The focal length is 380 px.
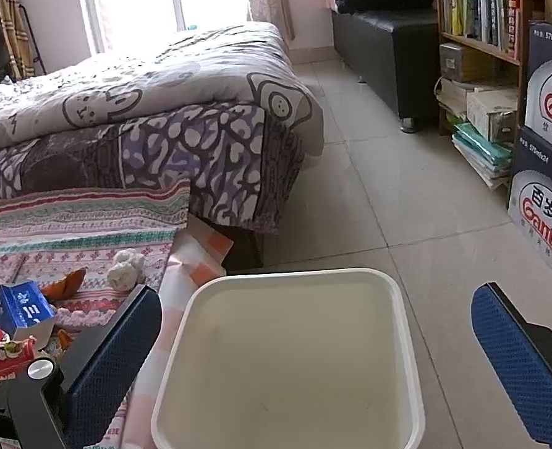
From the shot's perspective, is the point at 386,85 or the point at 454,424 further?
the point at 386,85

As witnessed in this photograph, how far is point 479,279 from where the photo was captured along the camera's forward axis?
0.687m

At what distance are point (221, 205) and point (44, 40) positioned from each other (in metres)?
2.841

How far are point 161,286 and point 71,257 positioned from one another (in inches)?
7.26

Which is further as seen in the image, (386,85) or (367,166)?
(386,85)

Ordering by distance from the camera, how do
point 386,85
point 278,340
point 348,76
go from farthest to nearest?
point 348,76, point 386,85, point 278,340

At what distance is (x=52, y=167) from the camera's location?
692 mm

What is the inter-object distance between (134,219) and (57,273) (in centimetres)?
15.2

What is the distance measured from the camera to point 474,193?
0.921m

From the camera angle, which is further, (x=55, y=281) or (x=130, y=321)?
(x=55, y=281)

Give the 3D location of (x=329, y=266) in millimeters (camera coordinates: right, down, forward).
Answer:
(114, 92, 814)

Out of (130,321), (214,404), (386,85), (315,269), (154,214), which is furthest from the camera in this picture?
(386,85)

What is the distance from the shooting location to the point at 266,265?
85.4 cm

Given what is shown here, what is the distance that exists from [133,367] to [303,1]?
2680 mm

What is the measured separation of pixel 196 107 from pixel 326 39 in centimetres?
210.4

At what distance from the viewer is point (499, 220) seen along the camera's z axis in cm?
81.4

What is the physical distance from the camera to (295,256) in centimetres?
86.2

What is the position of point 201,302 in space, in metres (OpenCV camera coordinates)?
(-0.085, 0.088, 0.420)

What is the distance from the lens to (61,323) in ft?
1.287

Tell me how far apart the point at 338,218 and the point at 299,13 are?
1978 mm

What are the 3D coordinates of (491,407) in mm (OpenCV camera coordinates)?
(320, 295, 473)

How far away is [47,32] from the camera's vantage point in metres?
2.337

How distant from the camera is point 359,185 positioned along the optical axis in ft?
3.495
